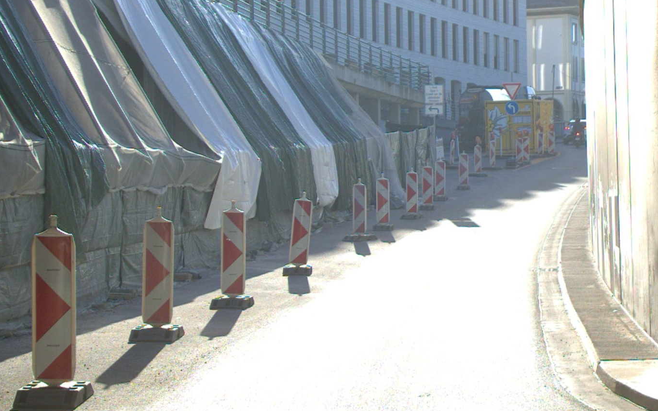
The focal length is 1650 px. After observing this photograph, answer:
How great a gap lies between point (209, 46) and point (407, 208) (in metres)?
14.9

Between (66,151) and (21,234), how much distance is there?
1.83 meters

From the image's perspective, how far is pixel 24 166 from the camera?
1683 cm

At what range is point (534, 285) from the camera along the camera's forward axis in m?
24.3

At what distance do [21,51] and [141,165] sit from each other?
3201 mm

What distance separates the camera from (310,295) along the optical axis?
73.4 ft

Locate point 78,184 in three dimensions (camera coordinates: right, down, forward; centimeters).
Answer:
(-276, -23, 1831)

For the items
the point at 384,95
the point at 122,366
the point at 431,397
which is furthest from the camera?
the point at 384,95

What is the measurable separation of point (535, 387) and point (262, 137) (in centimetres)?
1859

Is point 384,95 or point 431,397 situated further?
point 384,95

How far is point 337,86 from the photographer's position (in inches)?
1836

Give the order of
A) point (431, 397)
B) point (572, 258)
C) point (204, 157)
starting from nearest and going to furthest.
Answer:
point (431, 397), point (204, 157), point (572, 258)

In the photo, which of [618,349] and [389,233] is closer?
[618,349]

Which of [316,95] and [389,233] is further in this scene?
[316,95]

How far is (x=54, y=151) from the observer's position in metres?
18.0

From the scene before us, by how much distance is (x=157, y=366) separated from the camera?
1413 cm

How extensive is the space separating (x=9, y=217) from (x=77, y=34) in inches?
259

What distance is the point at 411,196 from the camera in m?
46.8

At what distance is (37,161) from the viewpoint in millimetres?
17207

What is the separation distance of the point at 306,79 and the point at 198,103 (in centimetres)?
1373

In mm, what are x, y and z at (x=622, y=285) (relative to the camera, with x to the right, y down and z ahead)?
(3984, 1078, 22380)

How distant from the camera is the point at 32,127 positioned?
17.4m

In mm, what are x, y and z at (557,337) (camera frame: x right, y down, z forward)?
(2364, 1361, 17059)
